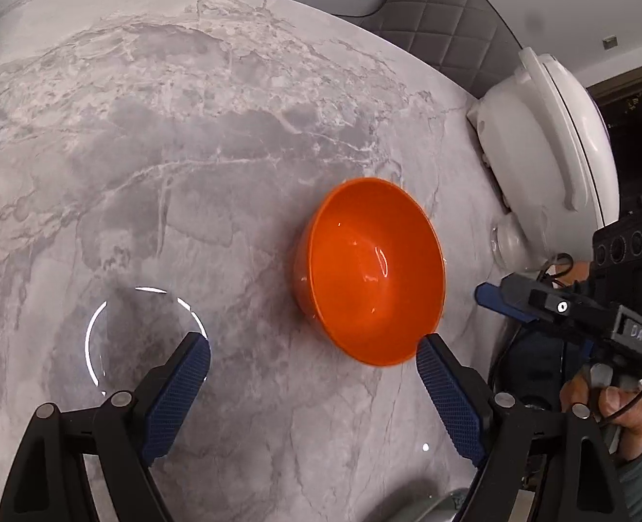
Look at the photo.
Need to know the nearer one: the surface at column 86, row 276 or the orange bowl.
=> surface at column 86, row 276
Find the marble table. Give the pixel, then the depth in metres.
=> column 128, row 140, 0.144 metres
